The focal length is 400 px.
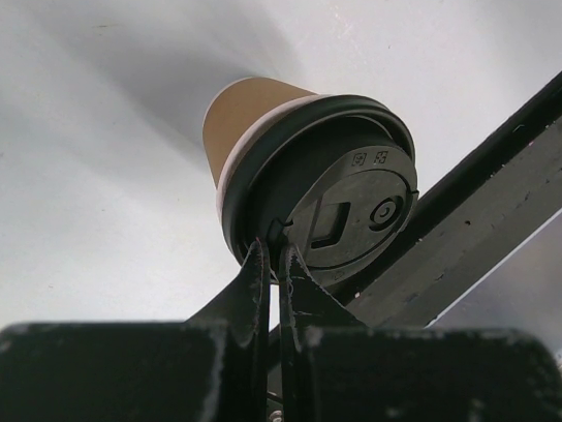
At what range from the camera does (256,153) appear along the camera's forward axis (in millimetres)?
141

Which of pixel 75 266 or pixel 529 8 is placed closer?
pixel 75 266

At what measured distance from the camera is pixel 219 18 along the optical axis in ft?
0.71

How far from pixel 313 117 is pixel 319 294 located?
0.07m

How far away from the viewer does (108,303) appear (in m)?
0.28

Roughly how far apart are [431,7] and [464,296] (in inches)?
12.31

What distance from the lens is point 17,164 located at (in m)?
0.22

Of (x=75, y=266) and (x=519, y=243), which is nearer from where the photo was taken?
(x=75, y=266)

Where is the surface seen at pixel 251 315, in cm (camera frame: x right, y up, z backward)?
(-0.6, -2.1, -8.2)

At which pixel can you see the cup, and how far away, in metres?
(308, 173), 0.138 metres

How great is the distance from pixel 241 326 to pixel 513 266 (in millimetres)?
472

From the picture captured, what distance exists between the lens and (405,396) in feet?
0.10

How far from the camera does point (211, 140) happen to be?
217 mm

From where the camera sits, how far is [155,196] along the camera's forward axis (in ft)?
0.84

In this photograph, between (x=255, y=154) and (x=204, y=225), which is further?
(x=204, y=225)

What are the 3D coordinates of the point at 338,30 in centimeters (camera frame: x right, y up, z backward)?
(3.5, 11.1, -24.6)

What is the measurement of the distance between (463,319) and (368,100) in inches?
15.93

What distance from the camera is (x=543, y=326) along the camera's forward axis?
0.58 meters
